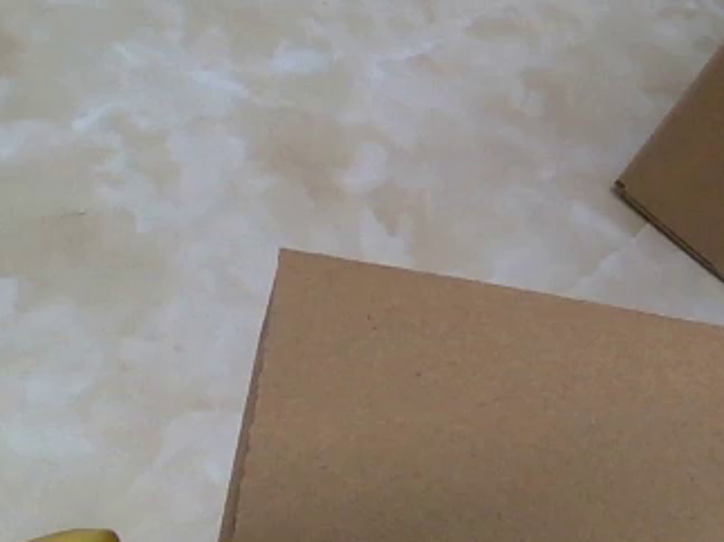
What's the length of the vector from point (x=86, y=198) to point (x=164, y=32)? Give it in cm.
8.2 centimeters
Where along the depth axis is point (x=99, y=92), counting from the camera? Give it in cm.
32.0 centimeters
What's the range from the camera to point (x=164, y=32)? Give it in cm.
34.1 centimeters
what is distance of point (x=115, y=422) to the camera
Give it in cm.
25.9 centimeters
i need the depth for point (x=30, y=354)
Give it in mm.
265 millimeters
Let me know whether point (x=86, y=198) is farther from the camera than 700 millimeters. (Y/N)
N
